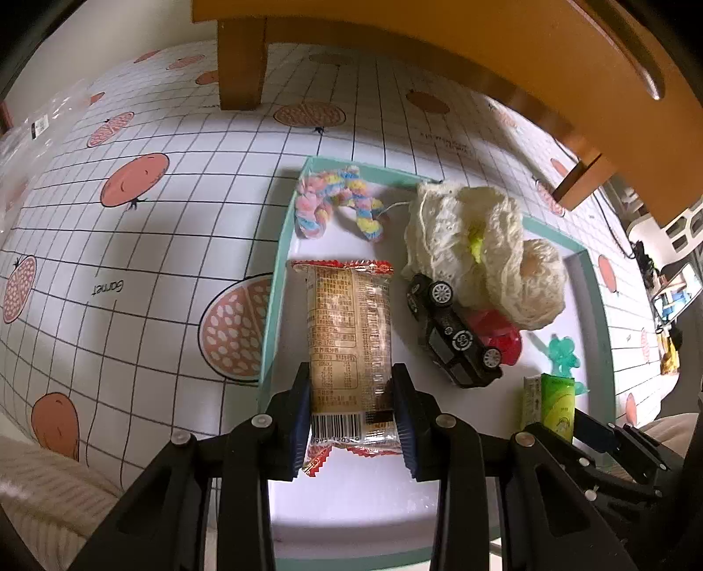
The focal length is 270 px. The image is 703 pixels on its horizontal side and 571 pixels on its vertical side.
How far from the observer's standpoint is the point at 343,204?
0.530 feet

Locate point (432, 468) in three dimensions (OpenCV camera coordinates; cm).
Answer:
(2.3, 4.8, 6.4)

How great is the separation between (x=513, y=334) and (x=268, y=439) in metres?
0.144

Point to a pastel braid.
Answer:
(334,202)

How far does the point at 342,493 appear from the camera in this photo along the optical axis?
113 mm

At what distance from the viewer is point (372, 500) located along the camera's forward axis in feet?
0.373

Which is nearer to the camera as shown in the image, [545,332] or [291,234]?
[291,234]

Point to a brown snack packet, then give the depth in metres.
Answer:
(349,325), 0.115 metres

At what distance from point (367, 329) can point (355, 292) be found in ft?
0.058

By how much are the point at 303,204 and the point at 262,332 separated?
70mm

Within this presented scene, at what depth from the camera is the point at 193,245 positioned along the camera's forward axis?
0.143 metres

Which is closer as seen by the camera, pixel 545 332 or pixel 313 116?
pixel 545 332

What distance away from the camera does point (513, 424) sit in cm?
14.3

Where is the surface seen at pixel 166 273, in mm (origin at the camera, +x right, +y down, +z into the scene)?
(-109, -16, 134)

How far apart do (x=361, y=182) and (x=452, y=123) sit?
0.240 metres

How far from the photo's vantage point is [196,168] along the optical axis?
0.541ft

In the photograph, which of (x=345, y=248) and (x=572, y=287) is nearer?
(x=345, y=248)

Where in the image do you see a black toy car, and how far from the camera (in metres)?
(453,338), 0.125 metres

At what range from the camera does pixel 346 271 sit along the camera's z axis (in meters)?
0.124

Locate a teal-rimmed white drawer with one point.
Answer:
(273,308)

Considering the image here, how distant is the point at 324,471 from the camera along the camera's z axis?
0.379ft
